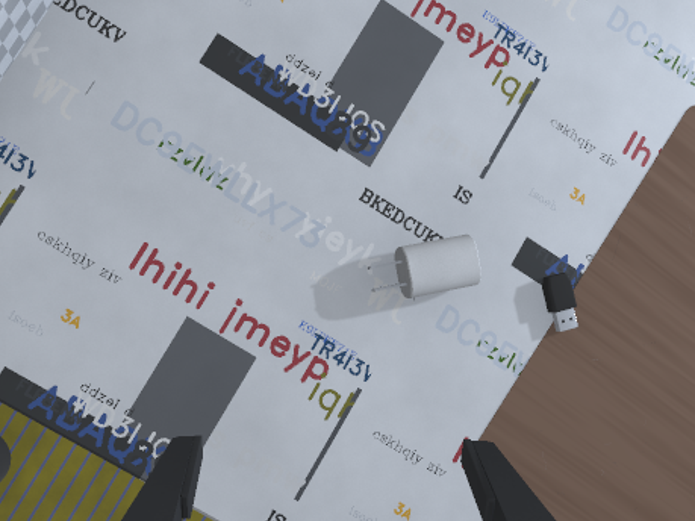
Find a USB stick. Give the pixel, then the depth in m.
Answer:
(560, 300), 0.409 m

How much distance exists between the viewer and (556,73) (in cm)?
42.9

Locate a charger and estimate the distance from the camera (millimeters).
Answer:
(435, 267), 379 millimeters

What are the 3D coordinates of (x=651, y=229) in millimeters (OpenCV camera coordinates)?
(186, -19, 437)

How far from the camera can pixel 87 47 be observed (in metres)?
0.362

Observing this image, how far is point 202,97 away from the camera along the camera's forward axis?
37.5 centimetres

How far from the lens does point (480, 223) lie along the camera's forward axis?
16.16 inches

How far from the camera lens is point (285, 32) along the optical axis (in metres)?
0.389

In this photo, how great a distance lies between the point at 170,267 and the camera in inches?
14.37

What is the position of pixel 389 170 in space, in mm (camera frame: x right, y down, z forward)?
(24, -52, 399)

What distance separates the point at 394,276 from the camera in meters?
0.396

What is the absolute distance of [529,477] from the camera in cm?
40.7
